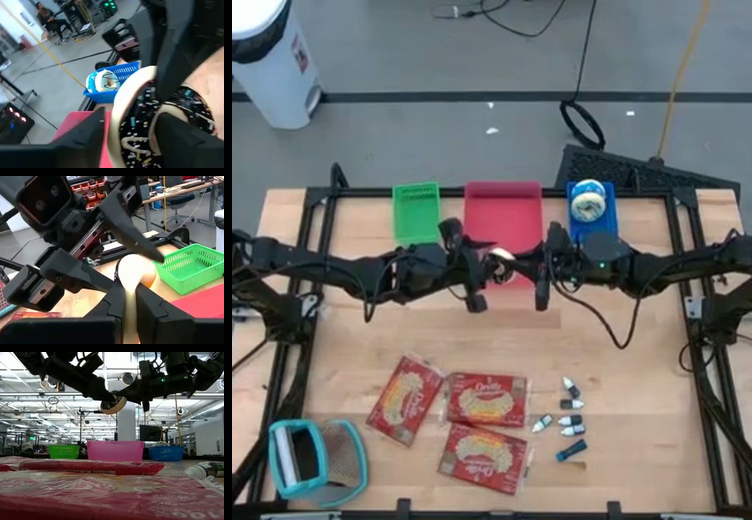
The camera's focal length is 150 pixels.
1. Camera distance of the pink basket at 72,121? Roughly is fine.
0.4 meters
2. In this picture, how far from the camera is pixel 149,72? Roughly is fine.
0.1 meters
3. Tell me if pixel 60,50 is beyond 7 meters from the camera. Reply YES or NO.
NO
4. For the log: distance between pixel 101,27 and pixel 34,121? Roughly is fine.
3.0 meters
